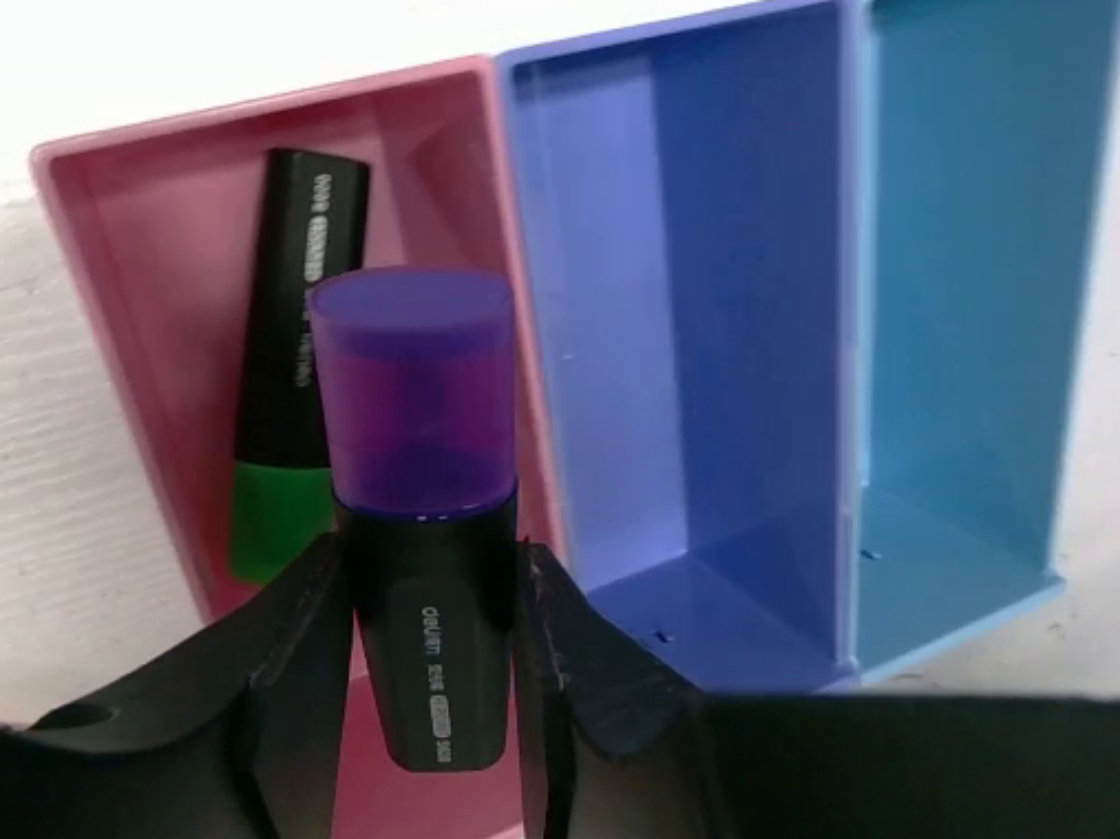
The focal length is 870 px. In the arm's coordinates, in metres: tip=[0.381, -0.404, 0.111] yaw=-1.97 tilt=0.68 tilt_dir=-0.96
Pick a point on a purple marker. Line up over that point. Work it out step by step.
Purple marker: at (416, 343)
Going straight down, the gripper lands at: (433, 558)
Error right in the picture ~ -0.012 m
Error up in the picture ~ 0.043 m
Picture right, in the arm's axes = (cos(yaw), sin(yaw)) = (cos(-1.97), sin(-1.97)) = (-0.389, -0.921)
Picture up, in the arm's axes = (-sin(yaw), cos(yaw)) = (0.921, -0.389)
Move = error right * picture right + error up * picture up = -0.012 * (-0.389, -0.921) + 0.043 * (0.921, -0.389) = (0.044, -0.006) m
Target = tip + move = (0.381, -0.404) + (0.044, -0.006) = (0.425, -0.410) m
Distance to move = sqrt(0.044**2 + (-0.006)**2) = 0.044 m
Lined up to begin with (within 0.02 m)? 0.044 >= 0.02, so no
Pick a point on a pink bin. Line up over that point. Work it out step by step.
Pink bin: at (151, 204)
Going straight down, the gripper lands at: (433, 558)
Error right in the picture ~ -0.034 m
Error up in the picture ~ 0.056 m
Picture right, in the arm's axes = (cos(yaw), sin(yaw)) = (cos(-1.97), sin(-1.97)) = (-0.389, -0.921)
Picture up, in the arm's axes = (-sin(yaw), cos(yaw)) = (0.921, -0.389)
Move = error right * picture right + error up * picture up = -0.034 * (-0.389, -0.921) + 0.056 * (0.921, -0.389) = (0.065, 0.010) m
Target = tip + move = (0.381, -0.404) + (0.065, 0.010) = (0.446, -0.394) m
Distance to move = sqrt(0.065**2 + 0.010**2) = 0.066 m
Lined up to begin with (within 0.02 m)? 0.066 >= 0.02, so no
